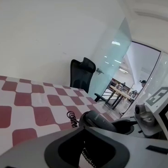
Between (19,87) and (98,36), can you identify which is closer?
(19,87)

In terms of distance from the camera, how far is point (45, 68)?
2.824 ft

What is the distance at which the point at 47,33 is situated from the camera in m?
0.689

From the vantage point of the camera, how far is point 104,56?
1.357 meters

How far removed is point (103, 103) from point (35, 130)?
2855 mm

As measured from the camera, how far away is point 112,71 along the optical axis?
1853mm

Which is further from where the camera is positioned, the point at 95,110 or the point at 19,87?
the point at 95,110

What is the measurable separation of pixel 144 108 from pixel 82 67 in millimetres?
986

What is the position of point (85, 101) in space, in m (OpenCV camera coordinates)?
(0.011, 0.116, 0.443)

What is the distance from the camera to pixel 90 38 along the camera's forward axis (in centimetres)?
105.0

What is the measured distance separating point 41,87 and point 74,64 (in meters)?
0.717

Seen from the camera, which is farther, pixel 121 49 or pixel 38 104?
pixel 121 49

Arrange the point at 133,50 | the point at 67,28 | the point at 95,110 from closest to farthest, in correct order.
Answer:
the point at 95,110 < the point at 67,28 < the point at 133,50

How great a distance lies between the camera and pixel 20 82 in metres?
0.285

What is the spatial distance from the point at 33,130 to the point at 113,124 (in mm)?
222

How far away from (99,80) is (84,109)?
1370 mm

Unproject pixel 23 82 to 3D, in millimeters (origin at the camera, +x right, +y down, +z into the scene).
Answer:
(-318, -16, 300)

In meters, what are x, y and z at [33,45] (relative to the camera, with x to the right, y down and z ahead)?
(-0.564, -0.449, 0.655)

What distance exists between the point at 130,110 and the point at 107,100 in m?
1.390

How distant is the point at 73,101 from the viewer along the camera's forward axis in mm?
381

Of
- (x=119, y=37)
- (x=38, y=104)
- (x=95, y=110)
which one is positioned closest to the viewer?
(x=38, y=104)

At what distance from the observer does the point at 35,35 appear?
615 mm

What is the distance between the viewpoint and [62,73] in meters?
1.052
